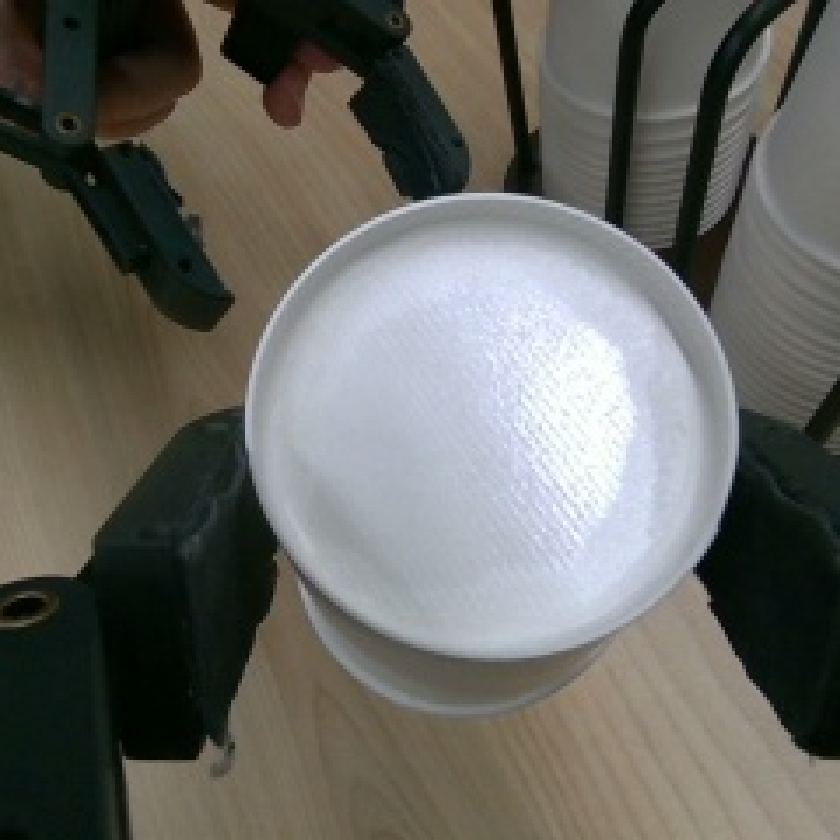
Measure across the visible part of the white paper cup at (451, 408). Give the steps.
True span ≈ 5.4 cm
Edges: (316, 259), (638, 614)
Span in pixels = √((638 − 316)² + (614 − 259)²) = 479 px
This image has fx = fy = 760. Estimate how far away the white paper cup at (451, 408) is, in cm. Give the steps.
Depth = focal length × true span ÷ span in pixels = 760 × 5.4 ÷ 479 = 8.6 cm
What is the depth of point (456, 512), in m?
0.085
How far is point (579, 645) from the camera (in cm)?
7.8
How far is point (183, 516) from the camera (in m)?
0.072
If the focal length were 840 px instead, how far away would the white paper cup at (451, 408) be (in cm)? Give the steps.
Depth = focal length × true span ÷ span in pixels = 840 × 5.4 ÷ 479 = 9.5 cm
